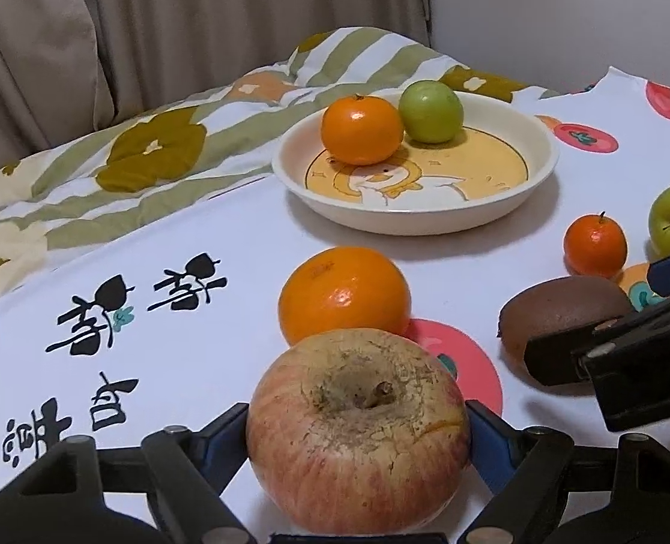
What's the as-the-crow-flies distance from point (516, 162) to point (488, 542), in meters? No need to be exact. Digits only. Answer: 0.30
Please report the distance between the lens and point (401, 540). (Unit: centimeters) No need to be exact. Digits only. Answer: 6
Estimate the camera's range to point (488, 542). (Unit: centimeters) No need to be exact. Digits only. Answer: 6
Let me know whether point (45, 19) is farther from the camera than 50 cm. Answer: yes
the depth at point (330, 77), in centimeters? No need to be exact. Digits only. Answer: 107
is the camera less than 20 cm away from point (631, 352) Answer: yes
